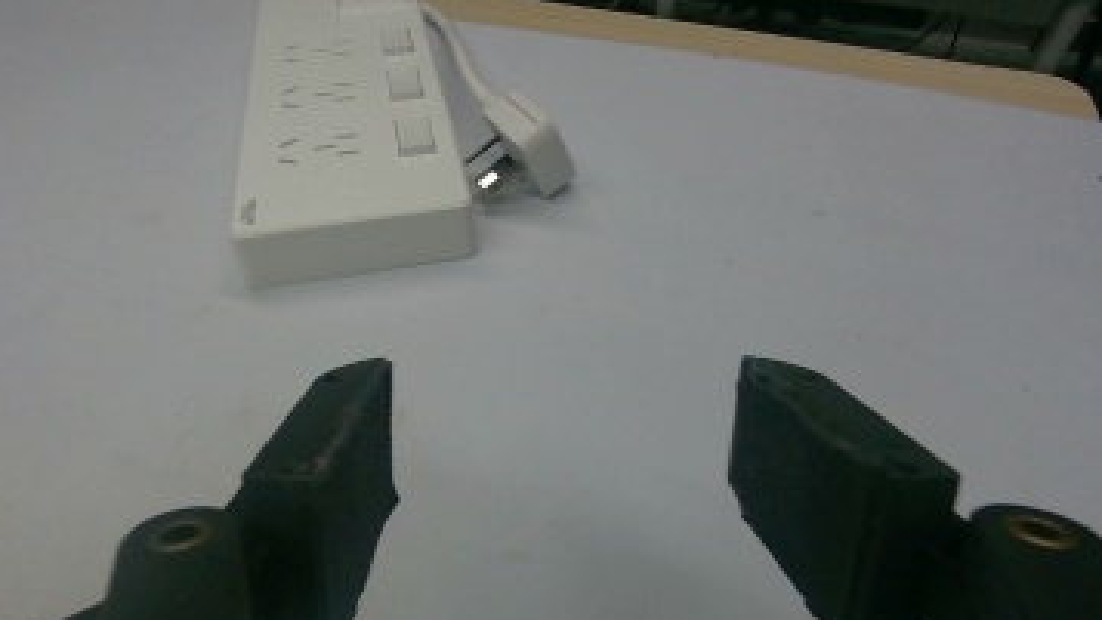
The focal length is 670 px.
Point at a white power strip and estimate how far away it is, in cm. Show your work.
Pixel: (350, 183)
Edges: (241, 144), (450, 121)
Size in pixels = sqrt((450 - 241)**2 + (144 - 121)**2) = 210 px
Real size ~ 8.5 cm
Depth = focal length * real size / size in pixels = 670 * 8.5 / 210 = 27.1 cm
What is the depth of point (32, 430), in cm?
20.7
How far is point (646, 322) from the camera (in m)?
0.230
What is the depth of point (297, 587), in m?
0.070
